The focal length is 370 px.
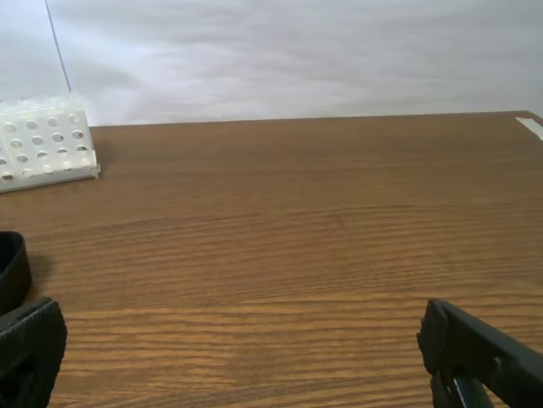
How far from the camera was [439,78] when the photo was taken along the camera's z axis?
2.065 feet

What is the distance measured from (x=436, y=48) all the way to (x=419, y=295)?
44.2 centimetres

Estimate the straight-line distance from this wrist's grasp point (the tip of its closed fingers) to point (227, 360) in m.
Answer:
0.19

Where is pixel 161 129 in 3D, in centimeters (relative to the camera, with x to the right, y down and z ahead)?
(-17.6, -11.8, 57.6)

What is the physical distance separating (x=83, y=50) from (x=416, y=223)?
50.8cm

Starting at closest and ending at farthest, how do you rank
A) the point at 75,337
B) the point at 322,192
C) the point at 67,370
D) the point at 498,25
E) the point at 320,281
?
the point at 67,370, the point at 75,337, the point at 320,281, the point at 322,192, the point at 498,25

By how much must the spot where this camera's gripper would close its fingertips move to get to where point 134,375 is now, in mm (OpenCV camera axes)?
(-89, 90, 152)

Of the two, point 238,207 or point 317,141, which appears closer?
point 238,207

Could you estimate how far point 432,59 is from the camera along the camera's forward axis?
0.61 m

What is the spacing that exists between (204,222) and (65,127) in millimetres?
192

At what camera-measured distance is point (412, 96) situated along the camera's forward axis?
2.104 feet

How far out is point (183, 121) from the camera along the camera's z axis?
23.74 inches

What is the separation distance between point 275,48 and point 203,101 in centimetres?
13.9

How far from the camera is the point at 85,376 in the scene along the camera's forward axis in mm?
246

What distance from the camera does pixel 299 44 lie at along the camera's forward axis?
1.849ft

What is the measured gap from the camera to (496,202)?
44.9 cm

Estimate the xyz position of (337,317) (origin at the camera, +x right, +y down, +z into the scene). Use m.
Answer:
(0.053, 0.092, 0.301)

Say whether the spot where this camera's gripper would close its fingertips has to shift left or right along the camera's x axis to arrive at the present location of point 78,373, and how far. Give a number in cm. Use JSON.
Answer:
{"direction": "left", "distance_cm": 12.9}

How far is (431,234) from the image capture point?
39.5 cm

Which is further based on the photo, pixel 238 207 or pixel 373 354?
pixel 238 207

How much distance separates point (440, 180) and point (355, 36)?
0.26 meters

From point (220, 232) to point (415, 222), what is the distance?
21.0 centimetres

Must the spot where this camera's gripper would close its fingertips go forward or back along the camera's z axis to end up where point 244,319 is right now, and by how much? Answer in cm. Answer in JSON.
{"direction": "forward", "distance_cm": 19.7}

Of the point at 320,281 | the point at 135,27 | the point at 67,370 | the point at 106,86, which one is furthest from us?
the point at 106,86

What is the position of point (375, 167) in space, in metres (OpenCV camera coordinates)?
(0.137, -0.049, 0.505)

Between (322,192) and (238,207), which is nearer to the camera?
(238,207)

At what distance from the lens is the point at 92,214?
1.291 feet
